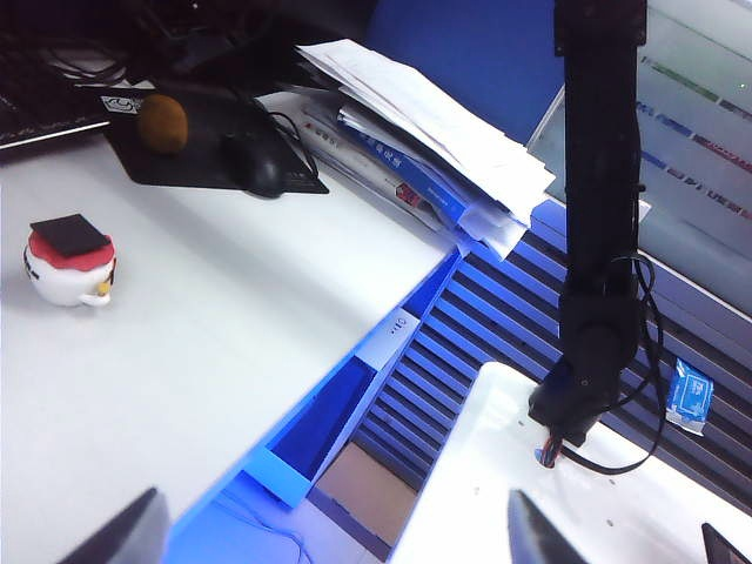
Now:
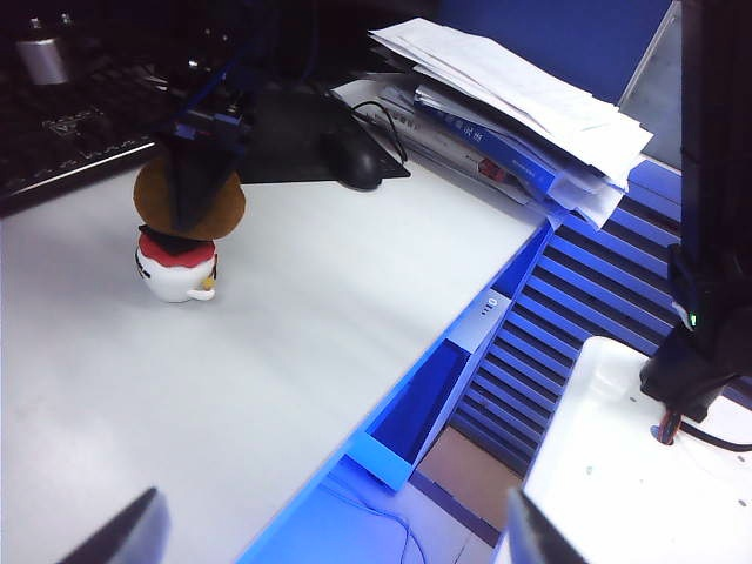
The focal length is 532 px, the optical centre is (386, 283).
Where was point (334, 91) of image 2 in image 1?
[257, 99]
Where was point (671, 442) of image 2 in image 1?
[552, 465]
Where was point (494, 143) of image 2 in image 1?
[411, 170]
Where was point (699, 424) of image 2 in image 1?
[578, 449]
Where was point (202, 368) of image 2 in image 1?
[90, 379]
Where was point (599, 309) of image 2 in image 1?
[499, 334]
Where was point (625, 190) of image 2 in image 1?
[527, 226]
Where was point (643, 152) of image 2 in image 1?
[546, 191]
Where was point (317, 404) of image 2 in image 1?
[214, 421]
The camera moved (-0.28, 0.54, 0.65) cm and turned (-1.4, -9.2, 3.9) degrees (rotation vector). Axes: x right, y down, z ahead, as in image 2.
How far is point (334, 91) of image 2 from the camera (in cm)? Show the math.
Match in image 1: (257, 99)
Lens distortion: small
Without the rotation = (257, 99) rotated by (1.4, 9.2, -3.9) degrees = (332, 96)
Disparity in y = 96 - 91 = 5 px, too small to triangulate
Estimated depth: about 82.8 cm
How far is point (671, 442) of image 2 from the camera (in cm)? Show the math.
Match in image 1: (552, 465)
Lens distortion: small
Without the rotation = (552, 465) rotated by (1.4, 9.2, -3.9) degrees = (662, 447)
Disparity in x = 662 - 671 = -9 px, too small to triangulate
Estimated depth: about 44.0 cm
